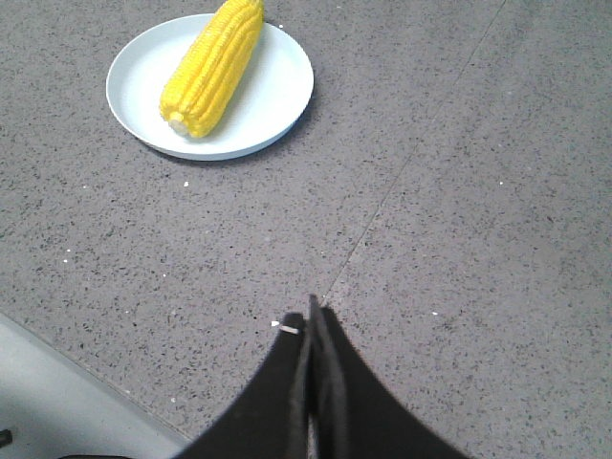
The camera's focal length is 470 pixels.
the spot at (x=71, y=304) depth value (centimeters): 32.8
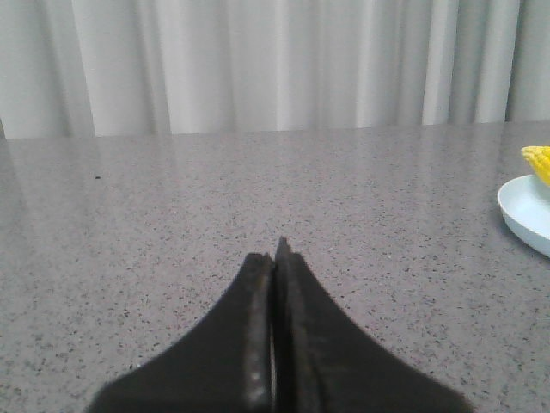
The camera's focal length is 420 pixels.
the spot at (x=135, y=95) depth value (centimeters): 70.3
